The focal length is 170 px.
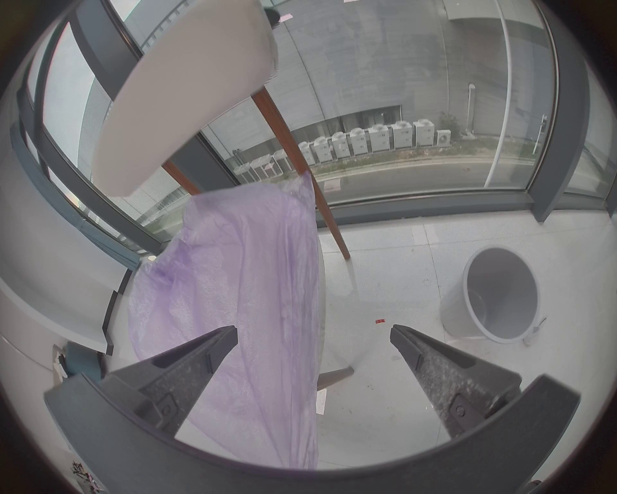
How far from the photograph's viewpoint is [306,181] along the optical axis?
30.2 centimetres

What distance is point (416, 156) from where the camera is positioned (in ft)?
1.57

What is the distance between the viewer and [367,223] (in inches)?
27.95

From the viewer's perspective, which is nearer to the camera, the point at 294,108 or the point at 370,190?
the point at 294,108

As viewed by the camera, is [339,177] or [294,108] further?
[339,177]

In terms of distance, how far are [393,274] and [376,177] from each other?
372 mm

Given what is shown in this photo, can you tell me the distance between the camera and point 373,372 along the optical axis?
419 mm

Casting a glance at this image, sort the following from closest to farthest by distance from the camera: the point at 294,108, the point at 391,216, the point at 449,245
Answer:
1. the point at 294,108
2. the point at 449,245
3. the point at 391,216

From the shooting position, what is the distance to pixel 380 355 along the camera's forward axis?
0.44m

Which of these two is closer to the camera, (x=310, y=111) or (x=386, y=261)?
(x=310, y=111)

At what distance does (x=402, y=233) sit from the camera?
625 mm

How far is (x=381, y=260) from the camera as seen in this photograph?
60.3 centimetres

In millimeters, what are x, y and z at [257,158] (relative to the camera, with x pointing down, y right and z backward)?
(-346, -197, -592)

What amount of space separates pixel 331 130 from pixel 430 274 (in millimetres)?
591

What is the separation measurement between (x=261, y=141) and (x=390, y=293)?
0.70 metres

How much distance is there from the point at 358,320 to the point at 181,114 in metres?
0.68

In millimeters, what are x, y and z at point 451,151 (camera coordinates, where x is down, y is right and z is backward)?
(-334, 501, -422)

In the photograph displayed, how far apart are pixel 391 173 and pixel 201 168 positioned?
0.72 m

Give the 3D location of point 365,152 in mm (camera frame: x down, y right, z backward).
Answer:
(-325, 197, -512)

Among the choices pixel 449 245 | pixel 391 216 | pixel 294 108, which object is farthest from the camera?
pixel 391 216

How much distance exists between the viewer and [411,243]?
0.59 m

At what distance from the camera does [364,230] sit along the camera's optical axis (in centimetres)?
69.7

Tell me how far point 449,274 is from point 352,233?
419 mm
